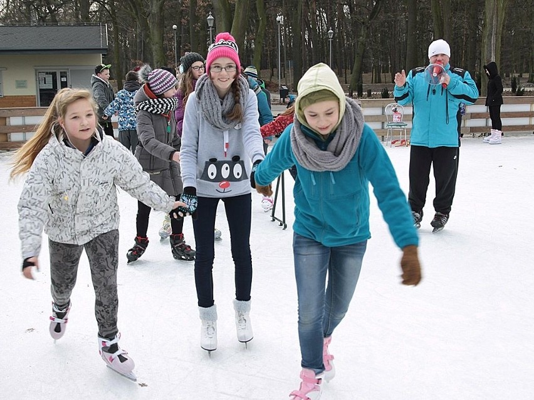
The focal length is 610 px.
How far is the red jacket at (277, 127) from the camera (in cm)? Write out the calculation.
Opposite edges: (262, 136), (293, 116)
Real size: about 25.8 cm
Size in the image = sqrt((293 - 262)^2 + (136 - 116)^2) = 37 px
Distance = focal length * real size / size in the image = 610 * 25.8 / 37 = 425.4 cm
